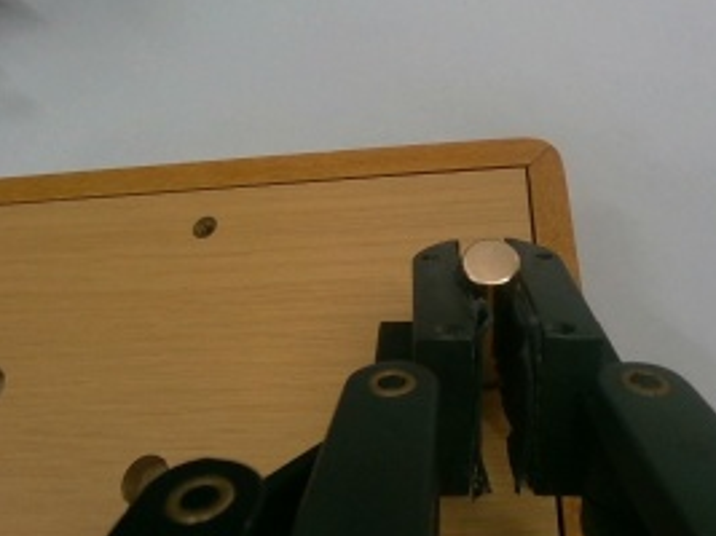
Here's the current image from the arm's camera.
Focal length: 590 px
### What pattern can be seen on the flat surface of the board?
It has a fine wood grain of thin streaks running roughly sideways.

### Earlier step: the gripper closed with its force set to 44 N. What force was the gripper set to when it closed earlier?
44 N

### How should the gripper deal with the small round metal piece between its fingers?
Keep a firm, steady grip on its sides and move it slowly so that it doesn't slip out.

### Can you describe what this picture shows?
A black gripper holds a small, shiny round metal piece above a wooden board with a few holes, which rests on a plain pale surface.

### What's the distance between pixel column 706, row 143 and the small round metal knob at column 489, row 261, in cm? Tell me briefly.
roughly 13.2 cm

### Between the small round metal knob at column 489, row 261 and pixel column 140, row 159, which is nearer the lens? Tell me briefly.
Looks like the small round metal knob at column 489, row 261.

